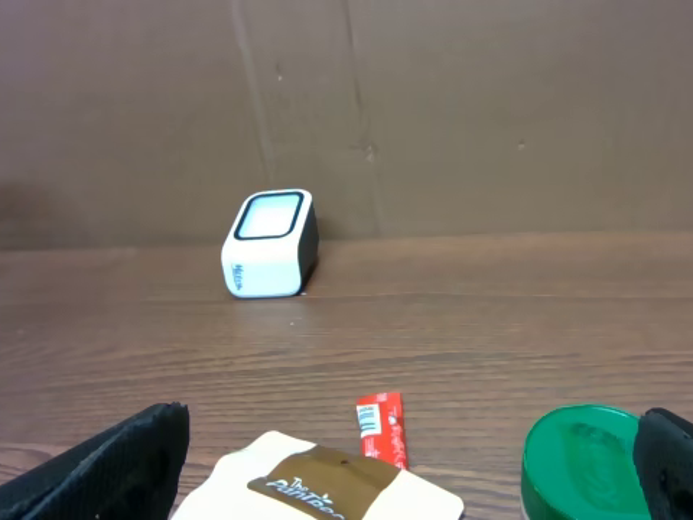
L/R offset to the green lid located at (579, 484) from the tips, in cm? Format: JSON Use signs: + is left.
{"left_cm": -6.6}

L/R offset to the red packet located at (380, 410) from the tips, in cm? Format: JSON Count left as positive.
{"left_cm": 2.5}

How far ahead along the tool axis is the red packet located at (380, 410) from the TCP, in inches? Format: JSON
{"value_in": 7.6}

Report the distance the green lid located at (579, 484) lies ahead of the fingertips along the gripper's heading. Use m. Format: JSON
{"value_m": 0.060}

